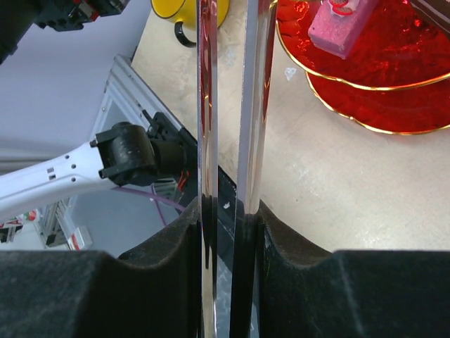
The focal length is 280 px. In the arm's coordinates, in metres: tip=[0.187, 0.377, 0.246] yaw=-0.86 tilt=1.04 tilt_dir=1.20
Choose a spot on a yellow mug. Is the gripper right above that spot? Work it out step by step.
Yellow mug: at (180, 12)
Going straight down, the gripper lands at: (350, 180)
Error right in the image: about -0.193 m
Error up in the image: about 0.225 m
Image right, in the arm's axes = (cos(yaw), sin(yaw)) = (cos(-0.86), sin(-0.86)) = (0.652, -0.758)
Image up, in the arm's axes = (-sin(yaw), cos(yaw)) = (0.758, 0.652)
Move = error right * image right + error up * image up = -0.193 * (0.652, -0.758) + 0.225 * (0.758, 0.652) = (0.045, 0.293) m
New position = tip + move = (0.187, 0.377) + (0.045, 0.293) = (0.232, 0.670) m
Length of the move = sqrt(0.045^2 + 0.293^2) = 0.296 m
Lined up (within 0.02 m)? 0.296 >= 0.02, so no
